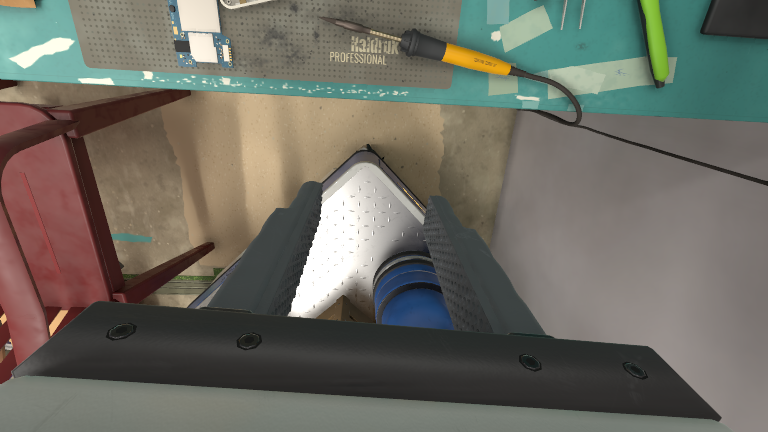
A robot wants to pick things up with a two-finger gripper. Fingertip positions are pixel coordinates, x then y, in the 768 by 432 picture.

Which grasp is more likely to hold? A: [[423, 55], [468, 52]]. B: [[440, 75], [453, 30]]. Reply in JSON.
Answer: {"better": "B", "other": "too_narrow"}

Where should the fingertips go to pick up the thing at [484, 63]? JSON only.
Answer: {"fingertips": [[458, 81], [475, 35]]}

